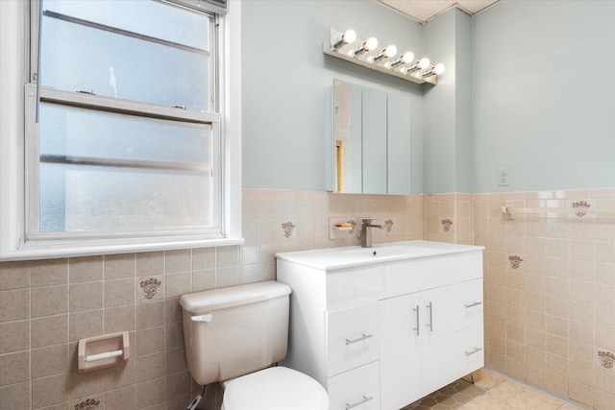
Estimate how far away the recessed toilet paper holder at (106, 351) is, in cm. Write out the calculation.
Endpoints: (77, 356), (129, 346)
Physical span: about 20.0 cm
Apparent span = sqrt((129 - 77)^2 + (356 - 346)^2) = 53 px
Focal length: about 330 px
Depth = focal length * physical span / apparent span = 330 * 20.0 / 53 = 124.5 cm
